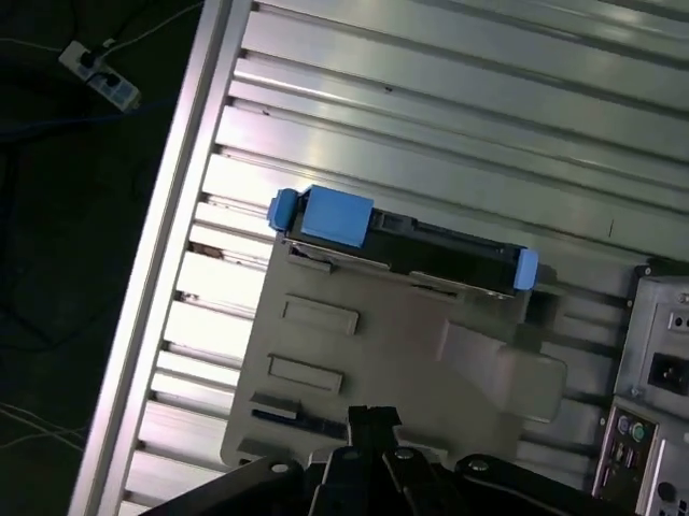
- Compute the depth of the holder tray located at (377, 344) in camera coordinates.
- Around 322 mm
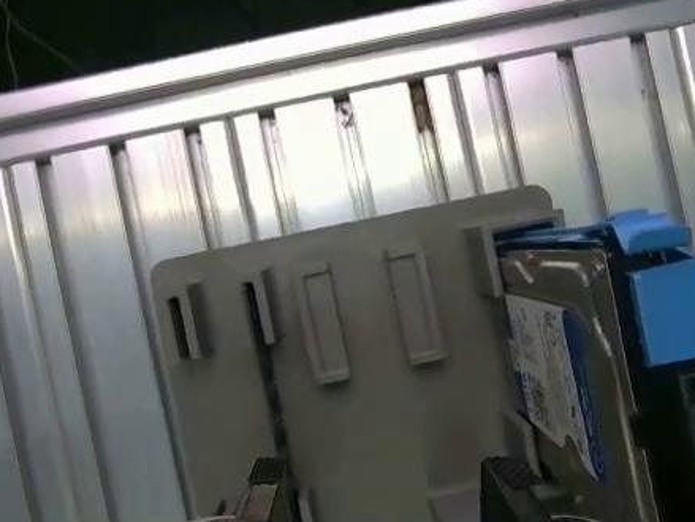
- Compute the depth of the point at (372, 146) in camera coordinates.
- Around 325 mm
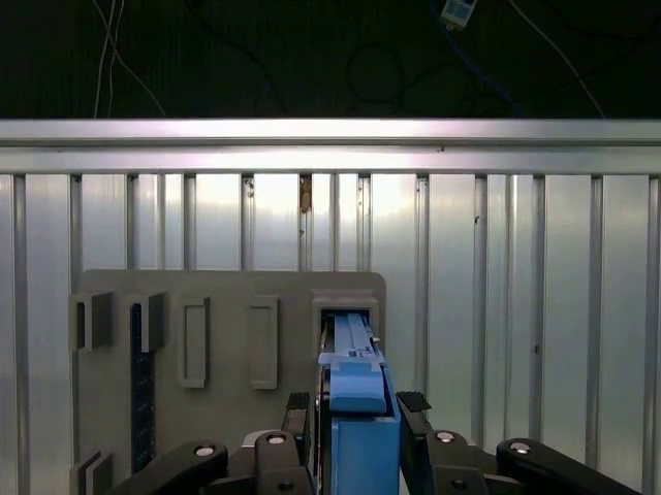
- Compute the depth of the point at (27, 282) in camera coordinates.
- Around 284 mm
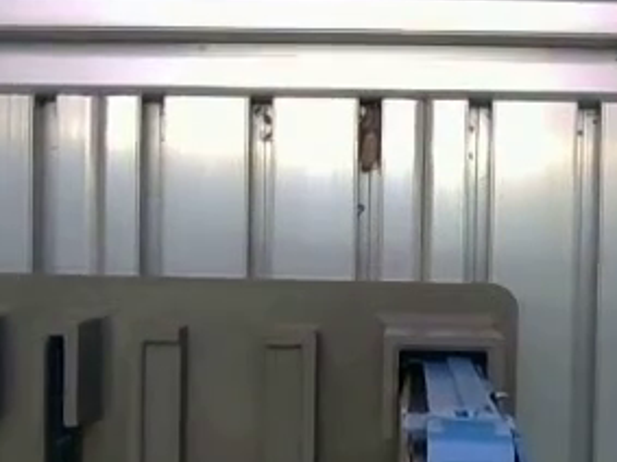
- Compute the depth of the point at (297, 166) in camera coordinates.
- Around 318 mm
